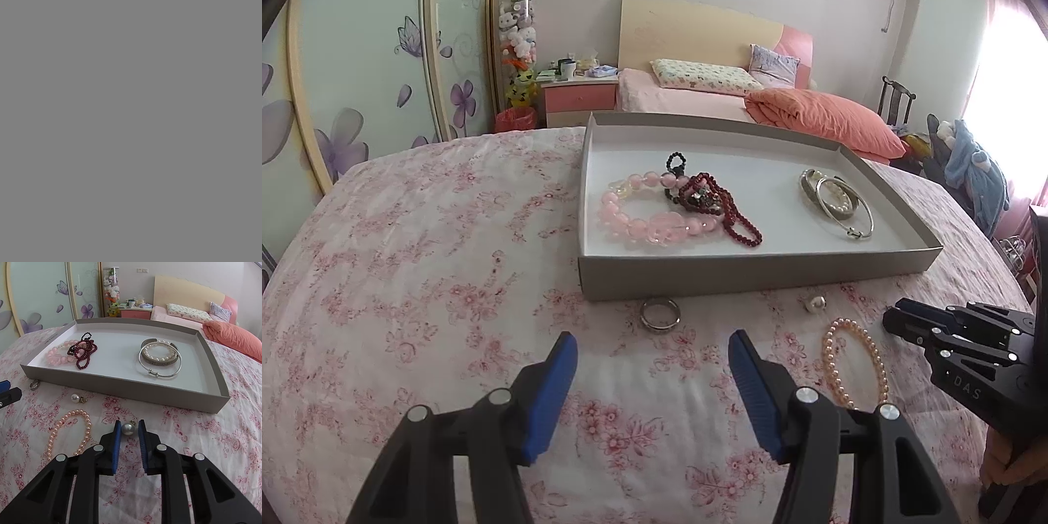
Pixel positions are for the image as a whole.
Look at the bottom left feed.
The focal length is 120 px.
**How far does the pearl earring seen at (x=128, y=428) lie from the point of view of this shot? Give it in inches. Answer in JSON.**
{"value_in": 4.7}

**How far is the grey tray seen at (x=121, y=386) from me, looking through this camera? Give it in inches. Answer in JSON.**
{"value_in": 5.3}

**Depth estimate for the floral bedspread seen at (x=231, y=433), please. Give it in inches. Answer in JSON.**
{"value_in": 4.6}

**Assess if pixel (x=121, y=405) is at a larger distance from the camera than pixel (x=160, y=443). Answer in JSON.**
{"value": true}

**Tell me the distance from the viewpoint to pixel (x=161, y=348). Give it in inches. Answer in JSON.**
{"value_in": 9.0}

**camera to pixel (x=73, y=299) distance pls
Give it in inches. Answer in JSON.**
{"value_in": 41.5}

